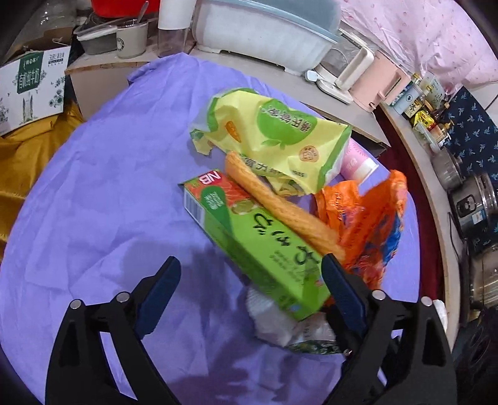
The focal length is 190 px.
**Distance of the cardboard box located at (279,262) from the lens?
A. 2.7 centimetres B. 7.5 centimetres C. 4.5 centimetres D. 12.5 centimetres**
D. 12.5 centimetres

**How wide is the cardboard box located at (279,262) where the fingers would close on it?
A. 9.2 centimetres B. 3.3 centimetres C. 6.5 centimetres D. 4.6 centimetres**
D. 4.6 centimetres

